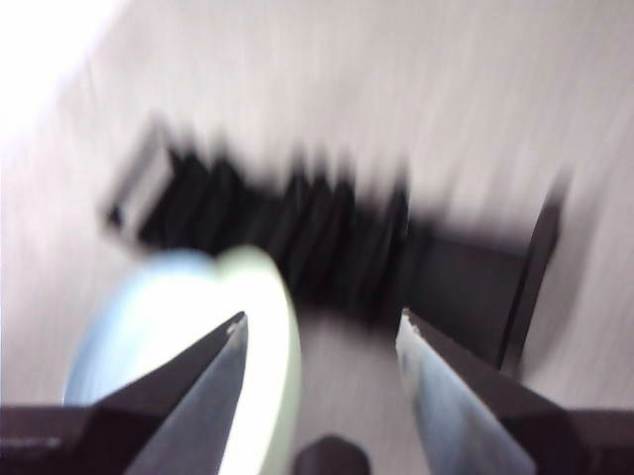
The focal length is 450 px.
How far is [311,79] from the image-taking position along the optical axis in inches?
22.32

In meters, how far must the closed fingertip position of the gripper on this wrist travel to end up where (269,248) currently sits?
0.236

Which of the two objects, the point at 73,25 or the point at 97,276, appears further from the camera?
the point at 73,25

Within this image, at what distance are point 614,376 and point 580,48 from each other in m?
0.312

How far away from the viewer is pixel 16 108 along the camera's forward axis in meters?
0.837

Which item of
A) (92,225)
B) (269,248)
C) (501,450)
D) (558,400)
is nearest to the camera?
(501,450)

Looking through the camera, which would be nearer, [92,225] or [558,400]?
[558,400]

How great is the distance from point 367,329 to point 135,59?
25.03 inches

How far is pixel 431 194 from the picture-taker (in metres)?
0.425

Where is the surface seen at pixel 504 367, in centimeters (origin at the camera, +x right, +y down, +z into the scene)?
(10.6, 7.8, 26.5)

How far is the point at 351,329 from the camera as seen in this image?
15.28 inches

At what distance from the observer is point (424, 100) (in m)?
0.483

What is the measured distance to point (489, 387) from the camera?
0.264ft

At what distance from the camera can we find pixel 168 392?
0.272ft

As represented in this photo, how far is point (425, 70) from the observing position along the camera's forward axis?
50.1 cm

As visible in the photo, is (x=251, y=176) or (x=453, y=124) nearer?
(x=453, y=124)

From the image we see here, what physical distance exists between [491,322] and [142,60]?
688 mm

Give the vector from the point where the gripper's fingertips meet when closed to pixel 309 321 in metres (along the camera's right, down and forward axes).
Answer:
(-0.014, 0.051, 0.271)

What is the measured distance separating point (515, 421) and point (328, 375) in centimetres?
33.2

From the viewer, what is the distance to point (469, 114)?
45.2 cm

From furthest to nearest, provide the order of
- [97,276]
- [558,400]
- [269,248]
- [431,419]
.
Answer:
[97,276], [269,248], [558,400], [431,419]

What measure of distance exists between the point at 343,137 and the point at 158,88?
0.349 meters

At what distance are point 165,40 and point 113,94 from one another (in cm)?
12.5

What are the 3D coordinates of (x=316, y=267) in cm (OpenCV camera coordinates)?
(-0.7, 2.6, 37.2)

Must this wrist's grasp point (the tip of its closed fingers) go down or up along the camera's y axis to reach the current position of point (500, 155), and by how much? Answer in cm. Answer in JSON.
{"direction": "up", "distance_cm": 10.1}

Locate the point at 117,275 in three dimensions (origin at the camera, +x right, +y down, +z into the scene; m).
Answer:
(-0.245, 0.047, 0.529)

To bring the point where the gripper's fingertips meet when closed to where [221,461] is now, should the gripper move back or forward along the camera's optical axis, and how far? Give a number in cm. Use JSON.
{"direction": "back", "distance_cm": 4.6}
